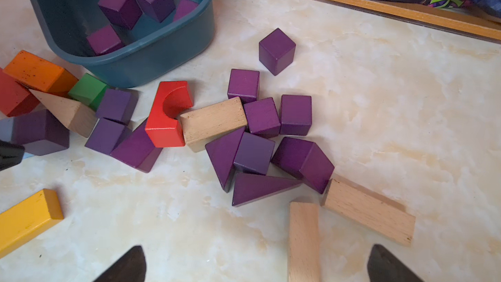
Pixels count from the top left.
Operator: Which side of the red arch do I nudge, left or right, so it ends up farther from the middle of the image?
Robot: Right
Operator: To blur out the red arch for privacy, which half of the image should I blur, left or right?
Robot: Left
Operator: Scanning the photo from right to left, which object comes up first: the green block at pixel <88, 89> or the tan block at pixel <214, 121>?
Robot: The tan block
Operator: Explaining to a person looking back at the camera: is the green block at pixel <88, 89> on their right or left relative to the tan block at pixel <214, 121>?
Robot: Right
